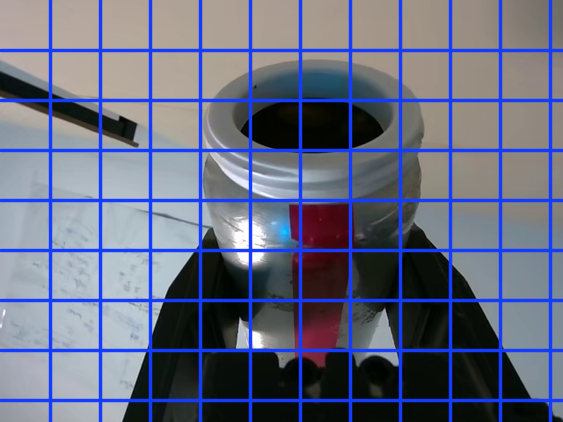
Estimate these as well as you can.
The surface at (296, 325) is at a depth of 90 millimetres.
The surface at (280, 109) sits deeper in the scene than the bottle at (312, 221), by 24 millimetres.
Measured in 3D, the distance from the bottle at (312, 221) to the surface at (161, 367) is 42 millimetres.
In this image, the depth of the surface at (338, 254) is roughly 73 millimetres.
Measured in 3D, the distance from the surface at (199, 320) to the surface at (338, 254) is 35 millimetres.
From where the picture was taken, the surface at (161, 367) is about 68 millimetres away.
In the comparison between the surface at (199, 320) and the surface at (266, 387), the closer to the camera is the surface at (266, 387).
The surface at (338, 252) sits 73 millimetres from the camera.
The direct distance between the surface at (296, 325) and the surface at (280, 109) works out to 57 millimetres.
